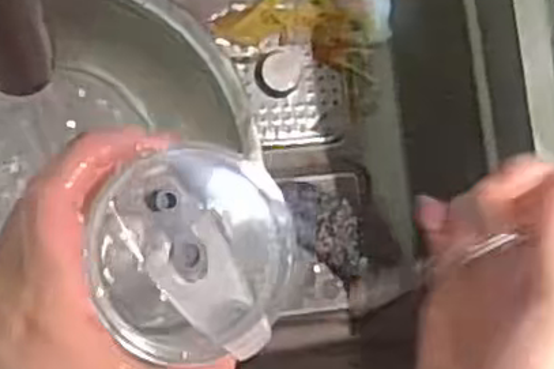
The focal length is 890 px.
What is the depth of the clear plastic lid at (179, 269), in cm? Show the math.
Edge pixels: (192, 144), (192, 365)
Real size: about 8.8 cm
Apparent size = 365 - 144 = 221 px
Depth = focal length * real size / apparent size = 890 * 8.8 / 221 = 35.4 cm
